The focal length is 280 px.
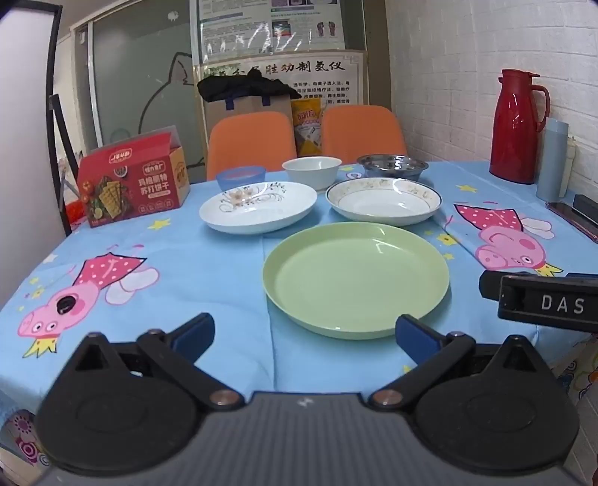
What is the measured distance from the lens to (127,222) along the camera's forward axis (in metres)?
0.471

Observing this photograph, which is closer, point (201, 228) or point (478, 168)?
point (201, 228)

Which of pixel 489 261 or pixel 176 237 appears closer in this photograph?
pixel 489 261

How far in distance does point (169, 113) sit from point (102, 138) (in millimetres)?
516

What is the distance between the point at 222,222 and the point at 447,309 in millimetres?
333

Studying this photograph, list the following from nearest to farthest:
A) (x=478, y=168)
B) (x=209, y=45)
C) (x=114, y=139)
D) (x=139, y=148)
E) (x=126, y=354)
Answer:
(x=126, y=354), (x=139, y=148), (x=478, y=168), (x=209, y=45), (x=114, y=139)

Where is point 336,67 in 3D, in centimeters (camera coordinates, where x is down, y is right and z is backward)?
(-100.3, 15.6, -130.9)

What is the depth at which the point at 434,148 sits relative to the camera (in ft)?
3.612

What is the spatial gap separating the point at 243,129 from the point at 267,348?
1003 millimetres

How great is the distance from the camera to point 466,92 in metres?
0.776

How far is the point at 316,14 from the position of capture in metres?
1.134

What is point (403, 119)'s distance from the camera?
1343 mm

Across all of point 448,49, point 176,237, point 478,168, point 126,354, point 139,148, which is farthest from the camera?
point 448,49

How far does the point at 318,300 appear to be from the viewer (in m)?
0.255

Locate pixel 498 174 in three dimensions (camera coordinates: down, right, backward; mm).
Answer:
(-193, 492, -585)

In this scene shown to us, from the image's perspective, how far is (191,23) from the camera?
3.496ft

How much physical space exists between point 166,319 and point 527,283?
27.7cm

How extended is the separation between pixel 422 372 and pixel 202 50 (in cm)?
169.1

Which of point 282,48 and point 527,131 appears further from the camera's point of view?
point 282,48

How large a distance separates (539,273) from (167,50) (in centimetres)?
183.3

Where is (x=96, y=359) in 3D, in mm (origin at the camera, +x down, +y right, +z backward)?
(39, -74, -71)

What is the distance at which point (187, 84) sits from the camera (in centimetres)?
127.7

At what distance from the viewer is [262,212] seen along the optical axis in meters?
0.449
